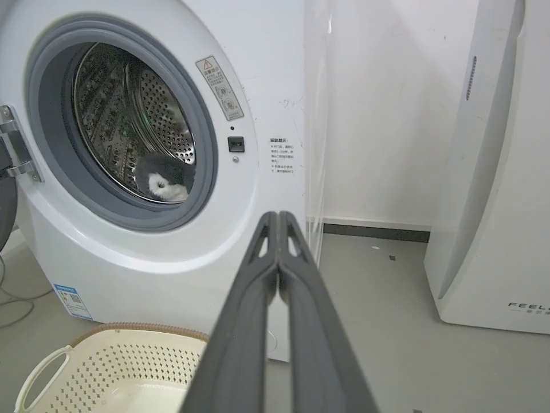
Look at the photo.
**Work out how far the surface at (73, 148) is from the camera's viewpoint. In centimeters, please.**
~53.1 cm

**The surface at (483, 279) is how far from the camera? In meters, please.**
~0.565 m

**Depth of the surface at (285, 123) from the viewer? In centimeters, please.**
~34.1 cm

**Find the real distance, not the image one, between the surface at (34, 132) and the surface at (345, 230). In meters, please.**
~0.874 m

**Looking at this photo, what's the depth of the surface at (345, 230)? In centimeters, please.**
~100.3 cm

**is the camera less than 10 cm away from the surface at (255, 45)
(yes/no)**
no

